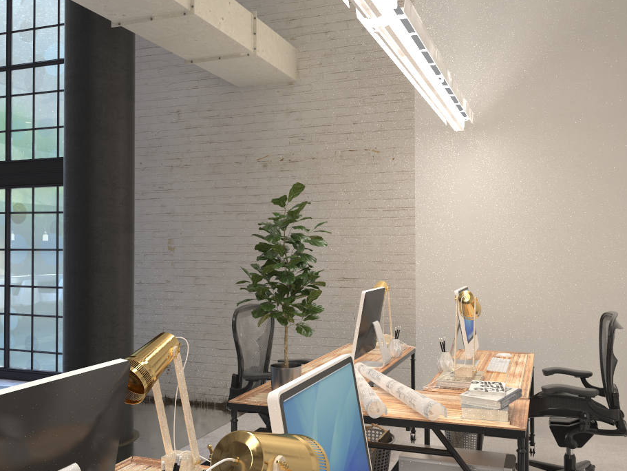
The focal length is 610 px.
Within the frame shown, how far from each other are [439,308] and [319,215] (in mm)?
1326

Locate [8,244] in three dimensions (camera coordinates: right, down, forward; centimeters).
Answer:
(-353, 11, 716)

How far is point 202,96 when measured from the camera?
233 inches

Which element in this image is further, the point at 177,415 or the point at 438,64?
the point at 177,415

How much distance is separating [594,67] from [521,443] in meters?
3.32

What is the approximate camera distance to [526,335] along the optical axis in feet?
15.7

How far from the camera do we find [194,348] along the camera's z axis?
589 cm

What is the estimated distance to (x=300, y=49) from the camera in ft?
18.2

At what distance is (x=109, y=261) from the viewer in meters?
4.65

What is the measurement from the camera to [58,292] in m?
6.91

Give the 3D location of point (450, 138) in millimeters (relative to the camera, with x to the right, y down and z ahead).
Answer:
(1137, -802, 5041)

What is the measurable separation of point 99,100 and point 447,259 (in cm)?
301

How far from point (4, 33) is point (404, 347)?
6.03m

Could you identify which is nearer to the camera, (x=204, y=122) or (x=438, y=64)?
(x=438, y=64)

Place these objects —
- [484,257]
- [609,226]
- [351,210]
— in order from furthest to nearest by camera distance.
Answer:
[351,210]
[484,257]
[609,226]

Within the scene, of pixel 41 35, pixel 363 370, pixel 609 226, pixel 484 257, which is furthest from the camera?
pixel 41 35

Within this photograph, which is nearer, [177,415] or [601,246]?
[601,246]

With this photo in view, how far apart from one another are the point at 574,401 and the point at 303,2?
13.1ft

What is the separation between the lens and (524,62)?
4840 millimetres

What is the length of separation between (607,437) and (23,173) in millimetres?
6455

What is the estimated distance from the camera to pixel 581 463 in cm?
380

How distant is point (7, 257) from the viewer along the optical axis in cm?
715

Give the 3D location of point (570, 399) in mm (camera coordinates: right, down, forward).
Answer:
(1643, 1046, 3865)
